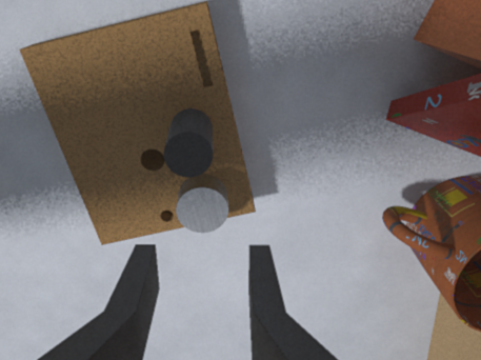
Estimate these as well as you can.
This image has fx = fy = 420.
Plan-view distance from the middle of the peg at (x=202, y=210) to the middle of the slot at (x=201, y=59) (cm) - 9.0cm
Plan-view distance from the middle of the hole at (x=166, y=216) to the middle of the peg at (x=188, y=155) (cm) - 6.6cm
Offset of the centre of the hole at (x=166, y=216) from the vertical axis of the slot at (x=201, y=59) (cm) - 10.9cm
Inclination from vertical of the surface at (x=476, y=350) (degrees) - 0°
